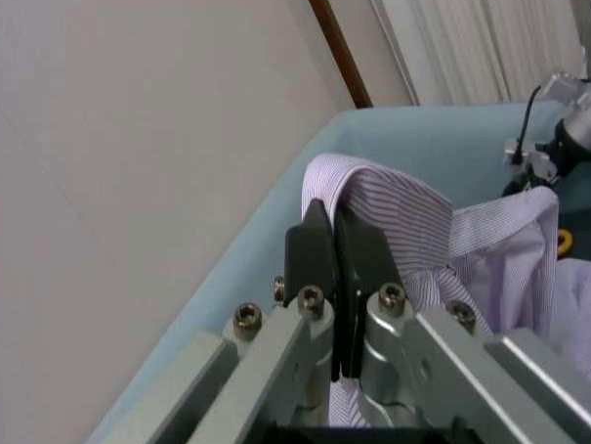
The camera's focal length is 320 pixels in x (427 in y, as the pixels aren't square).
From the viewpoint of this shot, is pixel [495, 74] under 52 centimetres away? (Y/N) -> N
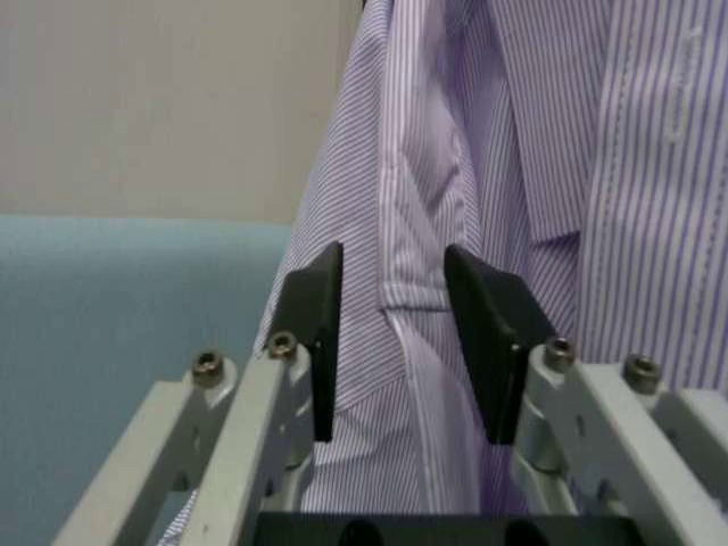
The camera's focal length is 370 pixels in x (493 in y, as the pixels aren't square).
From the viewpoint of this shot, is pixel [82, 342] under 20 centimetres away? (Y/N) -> N
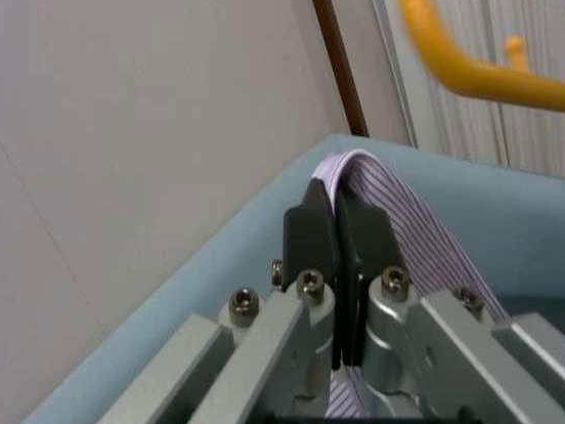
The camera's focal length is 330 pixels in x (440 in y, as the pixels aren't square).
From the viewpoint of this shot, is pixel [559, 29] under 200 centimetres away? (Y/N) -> Y
